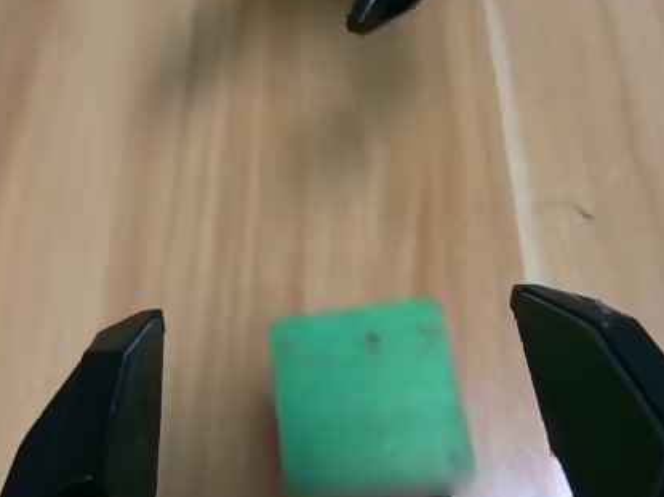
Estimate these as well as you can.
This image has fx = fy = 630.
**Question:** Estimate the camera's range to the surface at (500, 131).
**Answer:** 264 mm

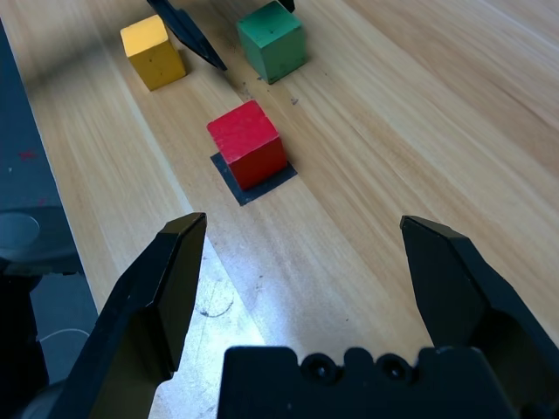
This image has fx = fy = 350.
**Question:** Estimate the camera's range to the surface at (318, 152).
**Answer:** 254 mm

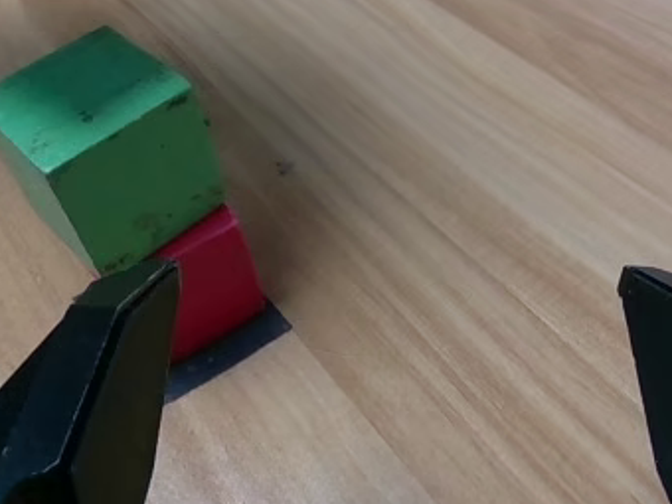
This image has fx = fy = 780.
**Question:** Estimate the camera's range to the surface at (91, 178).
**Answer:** 172 mm

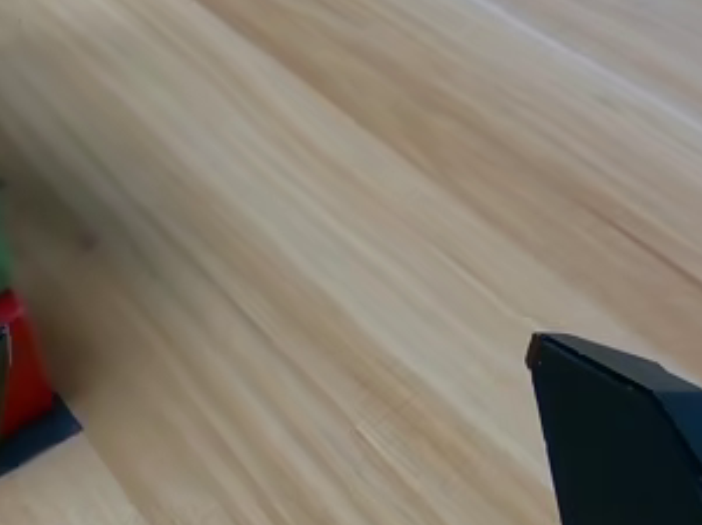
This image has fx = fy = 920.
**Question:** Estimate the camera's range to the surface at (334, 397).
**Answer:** 232 mm

